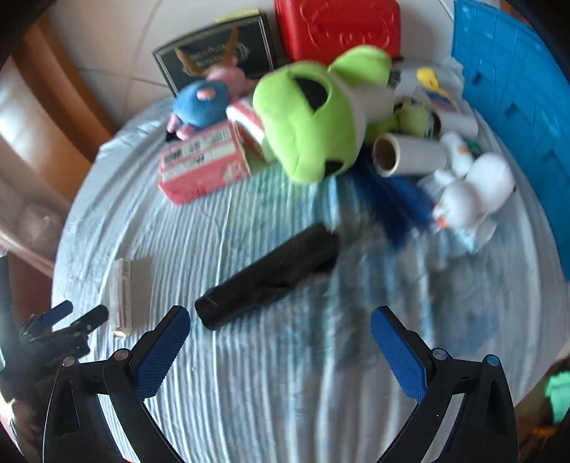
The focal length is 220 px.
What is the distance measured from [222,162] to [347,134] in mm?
145

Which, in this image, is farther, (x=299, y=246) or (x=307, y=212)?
(x=307, y=212)

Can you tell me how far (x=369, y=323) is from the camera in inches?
6.99

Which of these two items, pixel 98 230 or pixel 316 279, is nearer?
pixel 316 279

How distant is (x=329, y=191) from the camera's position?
0.800 ft

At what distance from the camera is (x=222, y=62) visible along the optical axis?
0.314m

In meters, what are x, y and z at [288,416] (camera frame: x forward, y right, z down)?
(0.152, 0.006, 0.156)

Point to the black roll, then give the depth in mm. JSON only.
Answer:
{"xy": [267, 272], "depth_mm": 188}

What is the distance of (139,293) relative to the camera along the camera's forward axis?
0.754 feet

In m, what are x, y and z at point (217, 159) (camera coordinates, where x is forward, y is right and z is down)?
(0.235, -0.074, -0.097)

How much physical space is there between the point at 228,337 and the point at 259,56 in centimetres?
53.4

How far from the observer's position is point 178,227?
26.1 cm

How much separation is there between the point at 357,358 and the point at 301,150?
0.192m

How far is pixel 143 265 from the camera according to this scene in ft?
0.808

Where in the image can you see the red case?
(338,28)

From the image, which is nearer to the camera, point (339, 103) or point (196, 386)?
point (339, 103)

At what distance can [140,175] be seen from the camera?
0.329 meters

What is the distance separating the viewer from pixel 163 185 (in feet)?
0.773

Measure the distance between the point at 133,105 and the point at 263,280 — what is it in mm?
749

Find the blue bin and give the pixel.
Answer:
(517, 107)
